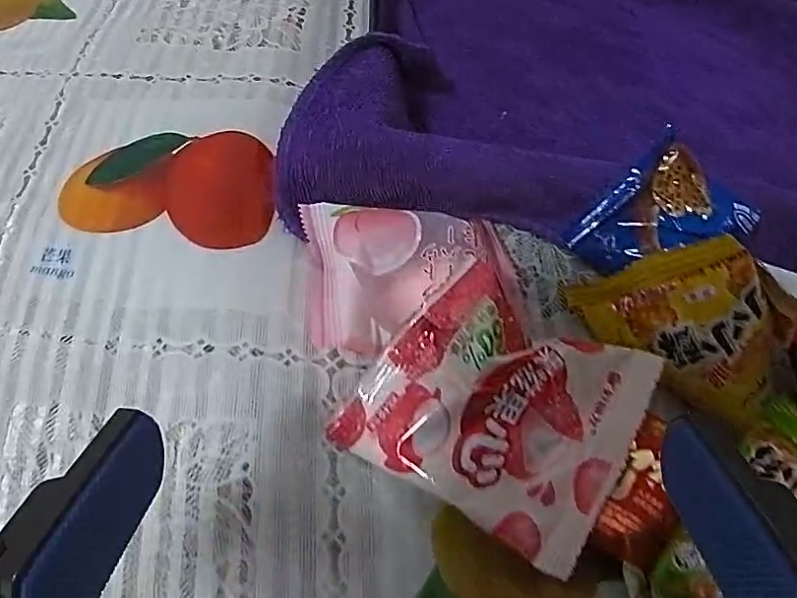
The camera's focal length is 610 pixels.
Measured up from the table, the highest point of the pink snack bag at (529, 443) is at 26 millimeters.
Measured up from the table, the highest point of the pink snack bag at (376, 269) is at 23 millimeters.
